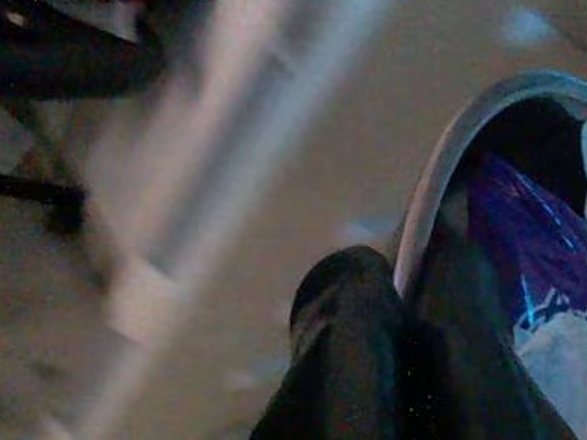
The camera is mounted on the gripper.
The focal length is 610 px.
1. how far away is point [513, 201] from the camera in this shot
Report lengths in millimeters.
Looks like 132 millimeters.
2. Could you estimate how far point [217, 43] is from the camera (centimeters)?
Estimated at 89.4 centimeters.
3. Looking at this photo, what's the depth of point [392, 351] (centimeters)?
About 6.9 centimeters.
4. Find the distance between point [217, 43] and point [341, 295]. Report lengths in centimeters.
The distance is about 86.3 centimeters.
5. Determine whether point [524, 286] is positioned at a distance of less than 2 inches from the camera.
no
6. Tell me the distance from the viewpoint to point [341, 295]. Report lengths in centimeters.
Roughly 7.8 centimeters.
